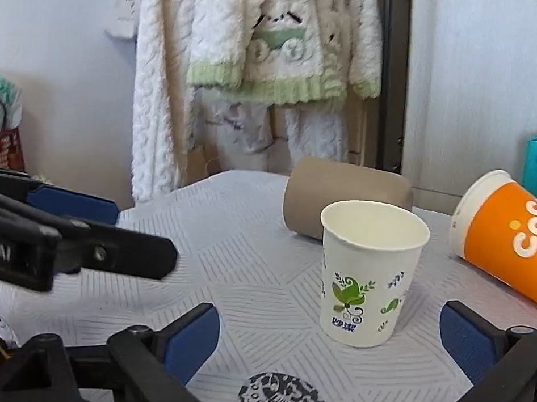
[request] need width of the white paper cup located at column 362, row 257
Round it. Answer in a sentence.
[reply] I'd put it at 6 centimetres.
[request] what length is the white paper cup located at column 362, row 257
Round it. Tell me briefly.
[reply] Approximately 10 centimetres.
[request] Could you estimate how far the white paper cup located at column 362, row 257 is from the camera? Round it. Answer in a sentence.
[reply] I'd say 23 centimetres.
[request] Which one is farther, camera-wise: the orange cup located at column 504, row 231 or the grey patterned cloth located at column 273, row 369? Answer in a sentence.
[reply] The orange cup is further.
